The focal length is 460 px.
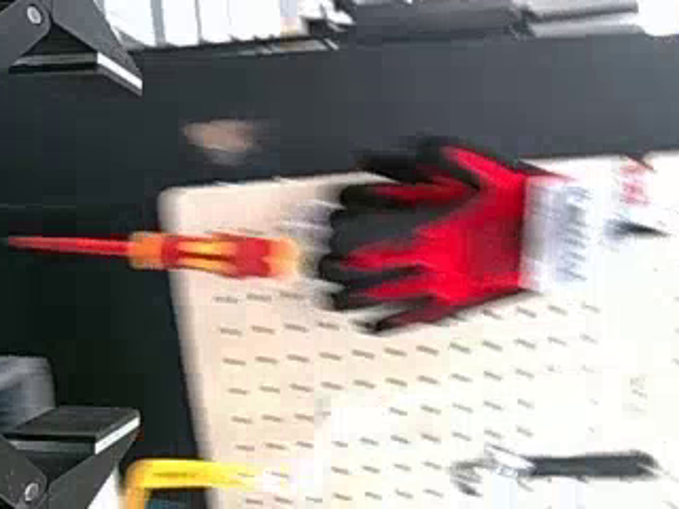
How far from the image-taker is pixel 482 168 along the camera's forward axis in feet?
0.913

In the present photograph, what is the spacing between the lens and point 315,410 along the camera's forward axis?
1.398ft

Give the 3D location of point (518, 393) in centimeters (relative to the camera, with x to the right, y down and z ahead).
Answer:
(16.5, 12.8, 41.5)

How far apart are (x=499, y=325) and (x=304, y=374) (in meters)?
0.182

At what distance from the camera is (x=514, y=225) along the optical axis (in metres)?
0.289

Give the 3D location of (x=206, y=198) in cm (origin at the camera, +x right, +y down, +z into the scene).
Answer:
(-11.3, -4.8, 39.9)

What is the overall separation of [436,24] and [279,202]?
1.997 m

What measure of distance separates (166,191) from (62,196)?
0.099m

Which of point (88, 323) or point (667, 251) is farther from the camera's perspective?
point (88, 323)

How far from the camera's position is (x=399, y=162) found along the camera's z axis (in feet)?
0.971

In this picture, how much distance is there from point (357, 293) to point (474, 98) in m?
0.252

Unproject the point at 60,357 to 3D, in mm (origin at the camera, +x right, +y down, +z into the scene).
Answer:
(-284, 105, 476)

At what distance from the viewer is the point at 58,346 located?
0.473 metres

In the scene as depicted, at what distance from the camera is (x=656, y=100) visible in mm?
426

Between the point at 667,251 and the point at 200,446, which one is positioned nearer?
the point at 667,251

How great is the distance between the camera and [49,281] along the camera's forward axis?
1.510 ft

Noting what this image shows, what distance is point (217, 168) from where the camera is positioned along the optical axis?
44.4 cm

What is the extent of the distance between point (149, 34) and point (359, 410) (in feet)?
7.216

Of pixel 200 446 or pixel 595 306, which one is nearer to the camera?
pixel 595 306

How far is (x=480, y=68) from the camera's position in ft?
1.408

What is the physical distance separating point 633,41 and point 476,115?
0.163 metres
